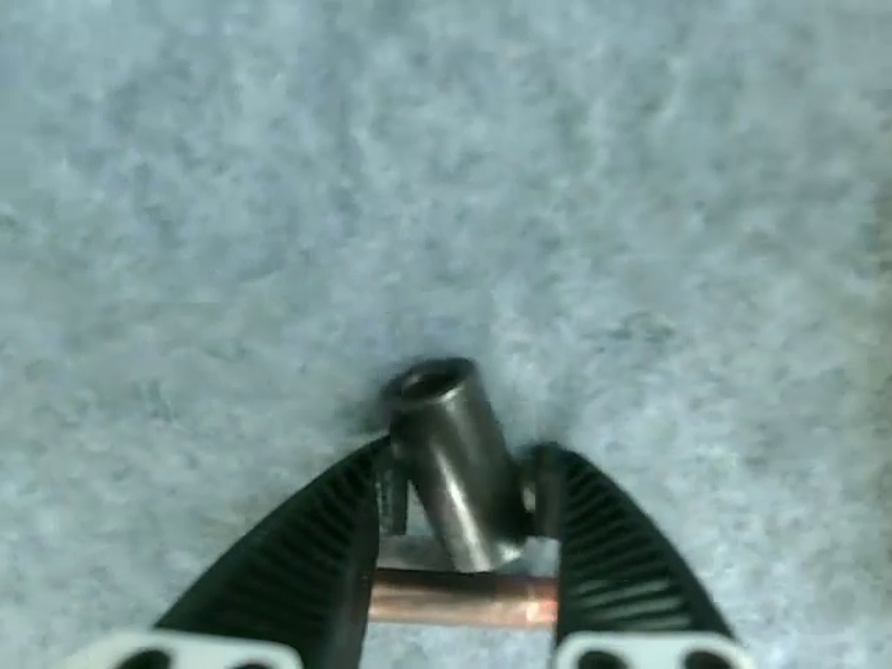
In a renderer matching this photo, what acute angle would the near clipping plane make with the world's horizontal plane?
21°
